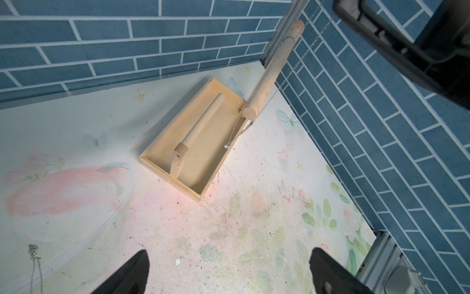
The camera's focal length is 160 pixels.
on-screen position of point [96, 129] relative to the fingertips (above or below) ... above
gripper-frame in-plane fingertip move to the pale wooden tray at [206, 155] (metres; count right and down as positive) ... (-0.059, 0.097)
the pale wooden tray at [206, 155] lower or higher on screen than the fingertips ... higher
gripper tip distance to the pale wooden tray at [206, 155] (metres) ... 0.332
